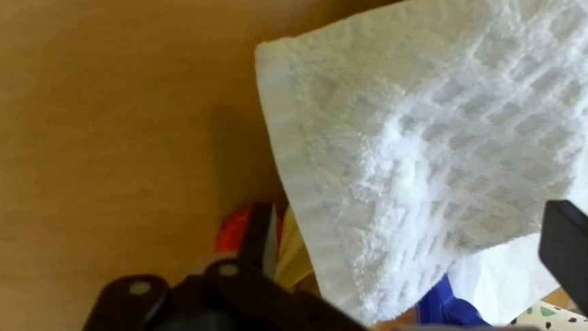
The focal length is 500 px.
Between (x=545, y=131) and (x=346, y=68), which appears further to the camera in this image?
(x=545, y=131)

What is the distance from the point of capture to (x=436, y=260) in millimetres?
217

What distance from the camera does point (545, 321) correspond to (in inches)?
17.04

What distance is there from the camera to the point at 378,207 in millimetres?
178

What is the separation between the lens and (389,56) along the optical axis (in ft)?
0.515

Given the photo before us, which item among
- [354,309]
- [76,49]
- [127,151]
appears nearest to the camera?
[76,49]

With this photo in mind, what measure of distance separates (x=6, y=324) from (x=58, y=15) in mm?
100

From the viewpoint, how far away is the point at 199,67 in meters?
0.180

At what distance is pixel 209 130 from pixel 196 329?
0.093 m

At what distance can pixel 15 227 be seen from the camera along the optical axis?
0.159 metres

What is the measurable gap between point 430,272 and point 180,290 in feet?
0.437

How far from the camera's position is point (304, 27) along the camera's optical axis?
0.669 feet

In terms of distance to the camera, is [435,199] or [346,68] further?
[435,199]

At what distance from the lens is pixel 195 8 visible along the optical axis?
173mm

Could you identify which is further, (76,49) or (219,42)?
(219,42)

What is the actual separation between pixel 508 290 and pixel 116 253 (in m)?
0.321

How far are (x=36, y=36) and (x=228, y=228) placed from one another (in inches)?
3.87

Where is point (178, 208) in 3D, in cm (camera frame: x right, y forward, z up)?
(-4.4, 19.3, -1.6)

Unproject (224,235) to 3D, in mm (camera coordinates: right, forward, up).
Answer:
(-28, 205, -28)

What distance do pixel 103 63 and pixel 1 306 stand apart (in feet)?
0.275

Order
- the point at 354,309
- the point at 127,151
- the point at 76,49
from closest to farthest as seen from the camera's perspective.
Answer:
1. the point at 76,49
2. the point at 127,151
3. the point at 354,309

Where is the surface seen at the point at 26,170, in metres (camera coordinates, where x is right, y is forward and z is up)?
(-0.081, 0.156, -0.002)

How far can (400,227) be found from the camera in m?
0.188
